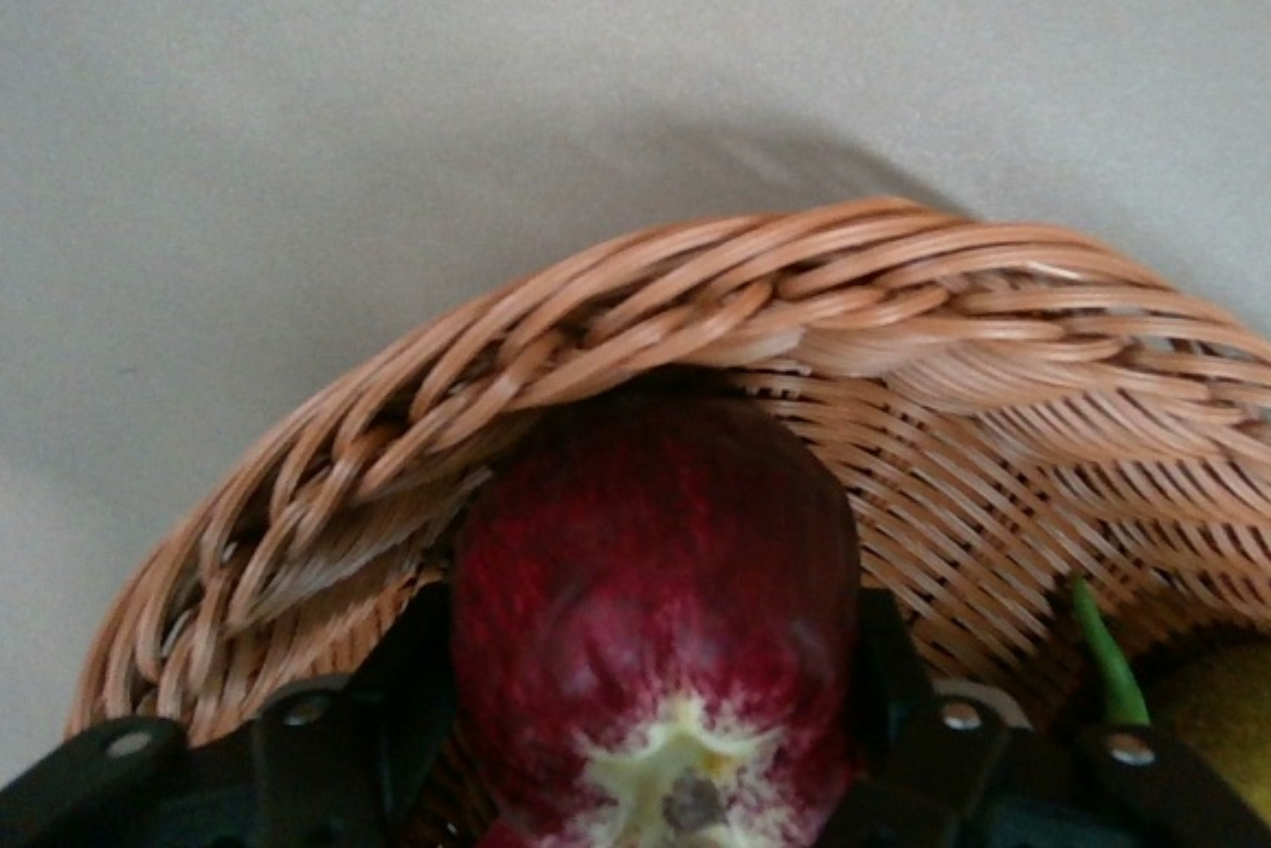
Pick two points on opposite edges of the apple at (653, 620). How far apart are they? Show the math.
Physical span ≈ 5.9 cm
Edges: (453, 620), (857, 620)
Span in pixels = 857 − 453 = 404 px
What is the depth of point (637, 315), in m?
0.11
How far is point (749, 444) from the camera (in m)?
0.13
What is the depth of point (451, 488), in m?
0.15
